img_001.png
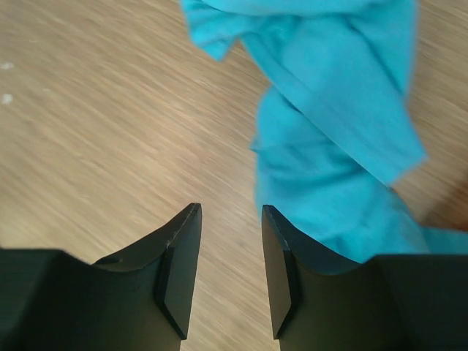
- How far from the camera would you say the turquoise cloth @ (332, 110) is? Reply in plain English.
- That's 8.9 inches.
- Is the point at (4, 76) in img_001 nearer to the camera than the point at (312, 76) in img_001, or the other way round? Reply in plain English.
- The point at (312, 76) in img_001, by the look of it.
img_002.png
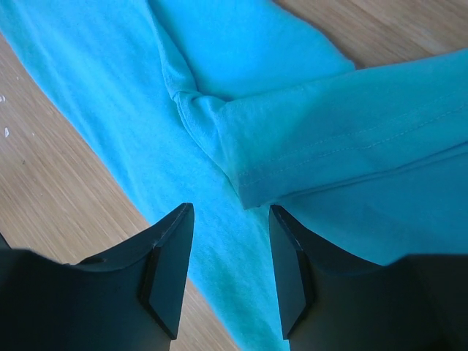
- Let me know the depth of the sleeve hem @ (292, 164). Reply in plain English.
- Its depth is about 5.5 inches.
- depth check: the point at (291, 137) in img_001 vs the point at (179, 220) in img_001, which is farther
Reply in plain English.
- It would be the point at (291, 137) in img_001.
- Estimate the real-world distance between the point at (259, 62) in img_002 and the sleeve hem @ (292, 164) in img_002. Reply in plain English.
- roughly 2.2 inches
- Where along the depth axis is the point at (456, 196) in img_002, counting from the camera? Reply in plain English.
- It's roughly 4.6 inches from the lens.
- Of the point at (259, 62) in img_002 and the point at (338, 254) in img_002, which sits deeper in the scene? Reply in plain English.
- The point at (259, 62) in img_002 lies farther out.
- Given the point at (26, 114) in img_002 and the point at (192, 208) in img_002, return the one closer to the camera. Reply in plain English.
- The point at (192, 208) in img_002 is closer.
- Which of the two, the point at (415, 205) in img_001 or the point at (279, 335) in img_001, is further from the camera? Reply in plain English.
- Farther: the point at (415, 205) in img_001
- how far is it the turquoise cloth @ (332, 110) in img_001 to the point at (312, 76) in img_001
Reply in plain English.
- They're about 1.2 inches apart.
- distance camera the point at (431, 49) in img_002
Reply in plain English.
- That's 4.4 inches.
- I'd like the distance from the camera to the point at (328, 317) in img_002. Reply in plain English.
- 2.4 inches or so.
